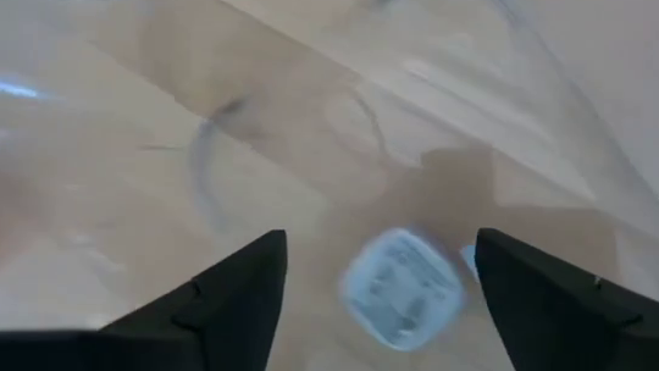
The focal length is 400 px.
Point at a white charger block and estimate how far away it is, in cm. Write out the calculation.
Position in the image: (400, 289)
Endpoints: (363, 249), (442, 328)
Size in the image = sqrt((442 - 363)^2 + (328 - 249)^2) = 112 px
Physical size ≈ 3.1 cm
Distance from the camera = focal length * physical size / size in the image = 400 * 3.1 / 112 = 11.1 cm
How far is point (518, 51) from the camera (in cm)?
14.2
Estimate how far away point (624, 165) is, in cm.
13.4
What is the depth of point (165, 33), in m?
0.18
